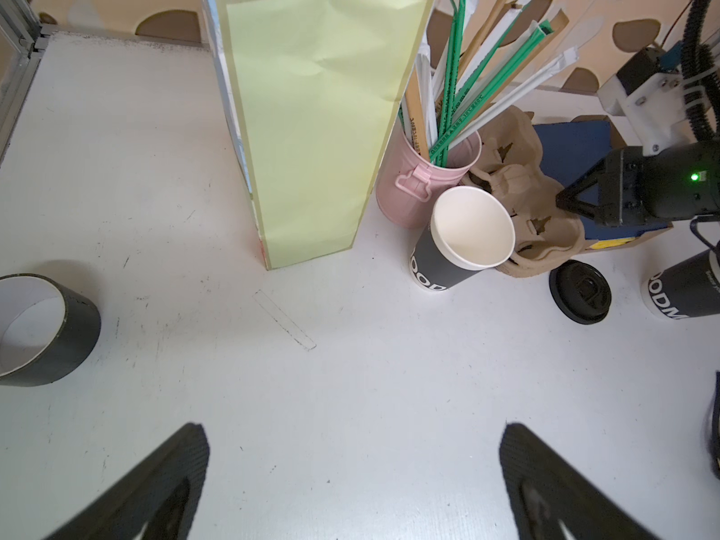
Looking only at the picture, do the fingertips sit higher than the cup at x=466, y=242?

No

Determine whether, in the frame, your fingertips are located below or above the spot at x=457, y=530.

Above

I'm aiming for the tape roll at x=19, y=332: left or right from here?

Left

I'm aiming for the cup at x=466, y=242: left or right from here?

Right

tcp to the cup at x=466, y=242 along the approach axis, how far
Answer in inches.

9 in

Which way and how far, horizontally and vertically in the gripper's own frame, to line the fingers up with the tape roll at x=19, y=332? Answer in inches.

Left: 13 in, down: 4 in

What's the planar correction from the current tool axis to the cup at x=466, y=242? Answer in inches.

Right: 4 in, down: 1 in

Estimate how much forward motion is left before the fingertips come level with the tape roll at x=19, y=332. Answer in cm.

18 cm

